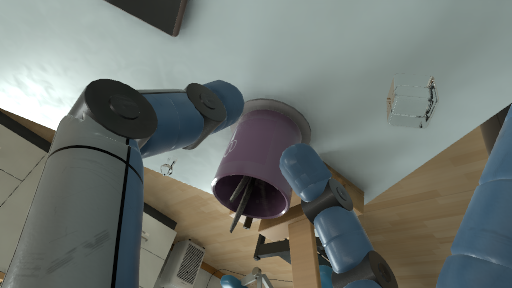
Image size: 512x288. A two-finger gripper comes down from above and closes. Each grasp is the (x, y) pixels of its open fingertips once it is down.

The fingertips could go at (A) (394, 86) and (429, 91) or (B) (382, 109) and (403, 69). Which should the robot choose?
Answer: B

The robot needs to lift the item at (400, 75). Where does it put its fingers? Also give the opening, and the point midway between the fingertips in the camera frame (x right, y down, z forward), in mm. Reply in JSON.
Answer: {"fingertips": [[377, 89], [442, 97]], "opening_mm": 58, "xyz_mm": [146, -48, 307]}

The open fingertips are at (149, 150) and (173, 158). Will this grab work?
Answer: No

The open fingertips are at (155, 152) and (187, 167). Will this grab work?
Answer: Yes

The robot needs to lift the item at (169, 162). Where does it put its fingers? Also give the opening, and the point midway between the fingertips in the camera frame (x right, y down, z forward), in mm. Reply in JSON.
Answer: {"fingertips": [[158, 154], [184, 166]], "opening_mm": 44, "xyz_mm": [-130, 25, 496]}

